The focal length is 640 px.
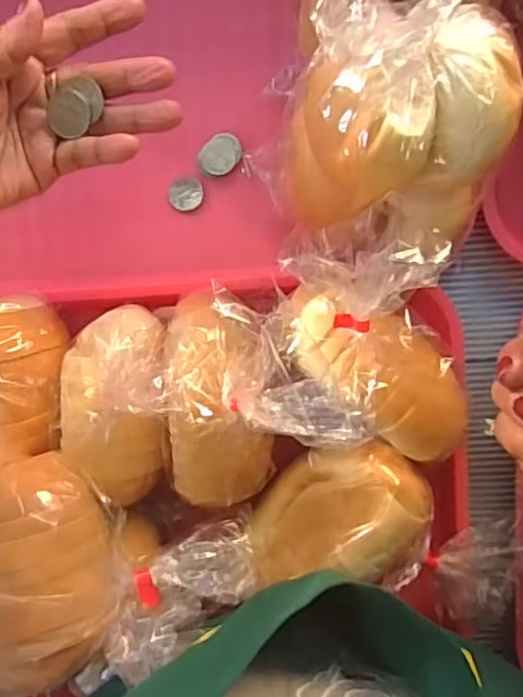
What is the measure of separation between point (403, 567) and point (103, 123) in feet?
1.03

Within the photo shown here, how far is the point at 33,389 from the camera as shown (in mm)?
377

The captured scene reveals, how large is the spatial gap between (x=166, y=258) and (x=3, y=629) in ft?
0.83

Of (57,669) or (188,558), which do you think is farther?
(188,558)

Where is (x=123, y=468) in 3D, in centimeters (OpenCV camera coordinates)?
(-8.4, 7.3, 38.0)

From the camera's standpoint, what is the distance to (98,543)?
0.35m

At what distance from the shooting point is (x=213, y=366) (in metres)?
0.36

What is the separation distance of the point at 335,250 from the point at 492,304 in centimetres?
15.4

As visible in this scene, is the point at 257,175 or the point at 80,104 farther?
the point at 257,175

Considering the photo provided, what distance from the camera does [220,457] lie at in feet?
1.21

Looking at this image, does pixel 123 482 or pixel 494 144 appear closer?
pixel 494 144

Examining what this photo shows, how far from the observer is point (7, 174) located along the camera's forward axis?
0.34 meters

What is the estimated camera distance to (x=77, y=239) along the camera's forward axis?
447mm

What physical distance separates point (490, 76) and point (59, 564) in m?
0.32

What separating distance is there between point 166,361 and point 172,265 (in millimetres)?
106

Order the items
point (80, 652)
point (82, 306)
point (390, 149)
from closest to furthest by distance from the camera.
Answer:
point (390, 149)
point (80, 652)
point (82, 306)

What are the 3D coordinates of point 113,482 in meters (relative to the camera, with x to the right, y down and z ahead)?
(-0.090, 0.082, 0.380)

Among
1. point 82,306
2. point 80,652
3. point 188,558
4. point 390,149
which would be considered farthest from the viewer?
point 82,306

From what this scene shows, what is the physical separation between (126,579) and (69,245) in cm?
23.1

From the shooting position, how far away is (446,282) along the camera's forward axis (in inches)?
17.74

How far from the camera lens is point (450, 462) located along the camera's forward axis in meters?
0.44

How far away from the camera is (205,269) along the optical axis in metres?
0.45

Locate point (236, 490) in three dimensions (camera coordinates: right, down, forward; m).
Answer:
(-0.016, 0.085, 0.381)
